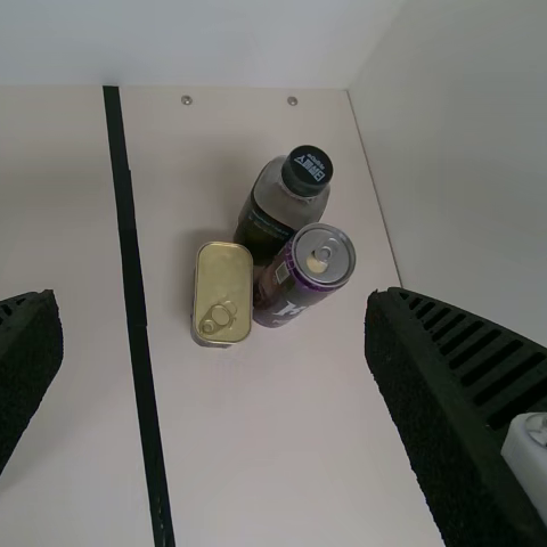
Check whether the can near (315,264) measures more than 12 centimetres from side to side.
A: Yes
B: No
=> B
